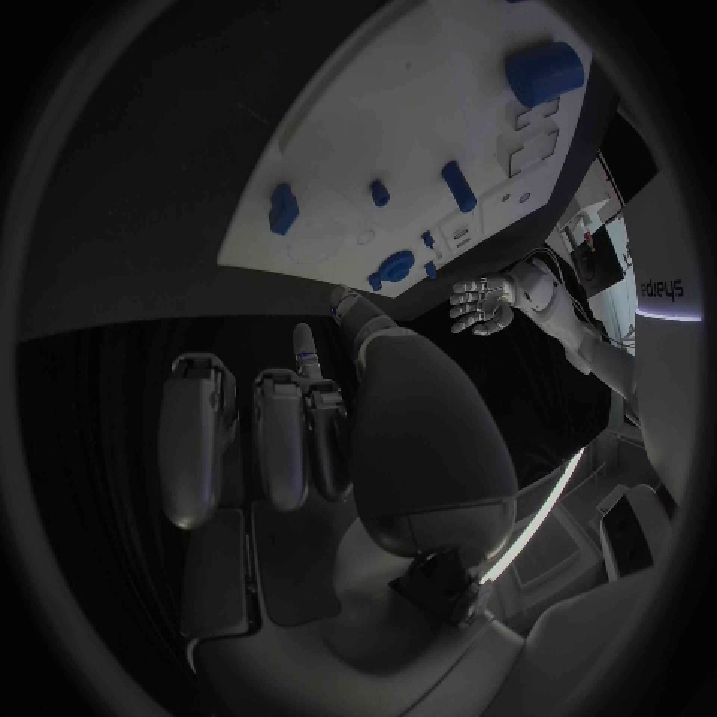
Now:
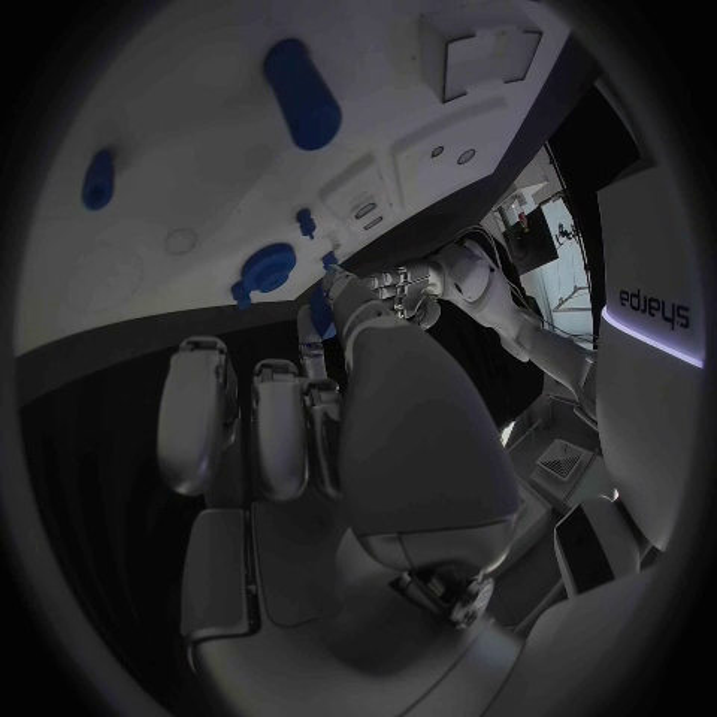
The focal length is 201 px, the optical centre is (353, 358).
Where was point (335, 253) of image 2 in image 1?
[435, 262]
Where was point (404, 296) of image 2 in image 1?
[484, 301]
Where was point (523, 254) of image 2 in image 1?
[591, 275]
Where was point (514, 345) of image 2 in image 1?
[577, 357]
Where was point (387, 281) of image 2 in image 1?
[472, 288]
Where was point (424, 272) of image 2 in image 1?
[500, 283]
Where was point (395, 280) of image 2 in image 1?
[478, 287]
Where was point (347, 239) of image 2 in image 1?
[445, 253]
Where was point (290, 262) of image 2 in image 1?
[410, 263]
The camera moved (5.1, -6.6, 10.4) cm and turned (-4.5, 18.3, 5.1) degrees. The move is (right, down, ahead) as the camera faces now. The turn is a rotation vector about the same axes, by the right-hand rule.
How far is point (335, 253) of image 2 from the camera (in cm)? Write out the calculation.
Same point in image 1: (435, 262)
Lens distortion: too large to triangulate
Estimated depth ≈ 27.3 cm
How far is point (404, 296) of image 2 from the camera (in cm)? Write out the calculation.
Same point in image 1: (484, 301)
Lens distortion: too large to triangulate
Estimated depth ≈ 32.7 cm
